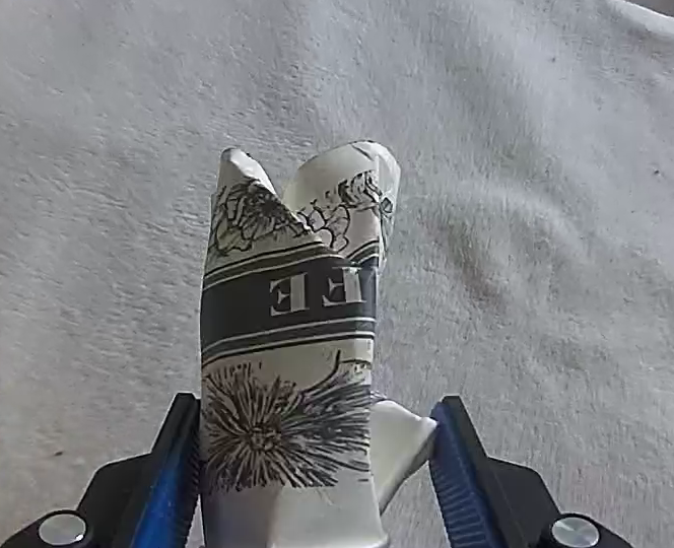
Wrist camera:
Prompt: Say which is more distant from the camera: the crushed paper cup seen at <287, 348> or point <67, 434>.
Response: point <67, 434>

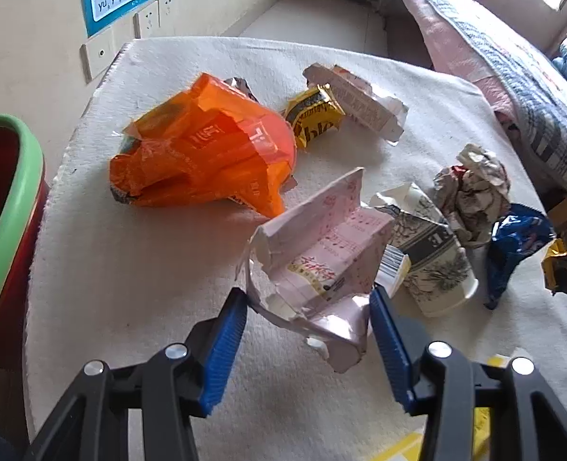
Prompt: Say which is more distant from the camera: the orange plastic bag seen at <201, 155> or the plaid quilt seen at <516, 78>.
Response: the plaid quilt

